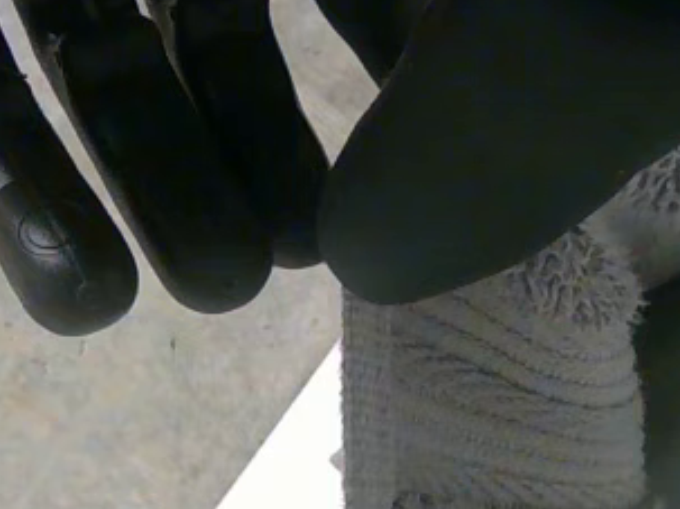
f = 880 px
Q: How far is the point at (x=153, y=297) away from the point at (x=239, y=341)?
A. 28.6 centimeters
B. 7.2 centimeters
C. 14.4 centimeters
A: B
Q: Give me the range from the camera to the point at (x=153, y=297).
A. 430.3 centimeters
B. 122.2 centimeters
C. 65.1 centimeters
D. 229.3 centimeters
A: C
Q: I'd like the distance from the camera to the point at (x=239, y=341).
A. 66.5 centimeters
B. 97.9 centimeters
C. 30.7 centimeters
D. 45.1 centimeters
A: A
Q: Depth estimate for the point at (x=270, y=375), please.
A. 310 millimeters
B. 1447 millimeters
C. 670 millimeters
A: C
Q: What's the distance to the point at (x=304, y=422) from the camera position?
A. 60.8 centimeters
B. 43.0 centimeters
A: A
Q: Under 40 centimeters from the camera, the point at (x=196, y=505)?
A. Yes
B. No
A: B
